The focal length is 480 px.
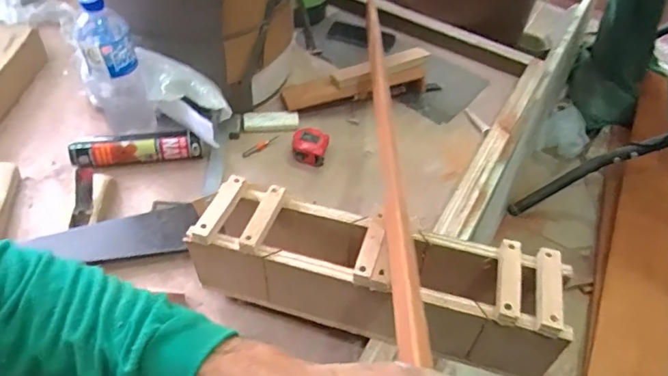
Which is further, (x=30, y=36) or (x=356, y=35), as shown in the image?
(x=356, y=35)

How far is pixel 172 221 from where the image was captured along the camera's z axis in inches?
28.92

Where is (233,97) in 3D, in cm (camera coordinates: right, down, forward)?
(-18.2, -16.4, 87.2)

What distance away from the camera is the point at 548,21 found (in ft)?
6.205

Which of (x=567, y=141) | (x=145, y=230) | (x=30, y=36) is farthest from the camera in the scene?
(x=567, y=141)

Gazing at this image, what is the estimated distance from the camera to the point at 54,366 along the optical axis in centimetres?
30.9

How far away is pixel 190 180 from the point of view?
817 mm

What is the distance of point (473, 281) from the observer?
58.6 cm

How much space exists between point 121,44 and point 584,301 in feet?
3.547

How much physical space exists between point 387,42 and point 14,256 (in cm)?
91.9

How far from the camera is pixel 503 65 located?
1072 millimetres

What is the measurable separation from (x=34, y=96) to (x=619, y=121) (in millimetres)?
1547

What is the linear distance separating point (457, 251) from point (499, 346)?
0.117 m

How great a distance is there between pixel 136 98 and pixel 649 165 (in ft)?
4.134

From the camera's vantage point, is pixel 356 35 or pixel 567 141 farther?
pixel 567 141

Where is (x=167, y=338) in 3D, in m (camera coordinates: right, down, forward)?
(-0.108, 0.097, 0.309)

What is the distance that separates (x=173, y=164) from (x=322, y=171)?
0.853ft

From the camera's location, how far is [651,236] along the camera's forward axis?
1.174 meters

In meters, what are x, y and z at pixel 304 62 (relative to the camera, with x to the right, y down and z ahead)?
(-0.064, -0.275, 1.055)

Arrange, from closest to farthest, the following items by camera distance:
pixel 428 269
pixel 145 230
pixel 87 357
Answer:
pixel 87 357, pixel 428 269, pixel 145 230

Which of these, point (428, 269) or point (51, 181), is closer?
point (428, 269)

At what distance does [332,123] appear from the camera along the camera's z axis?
93.1 centimetres

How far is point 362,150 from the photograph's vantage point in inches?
34.79
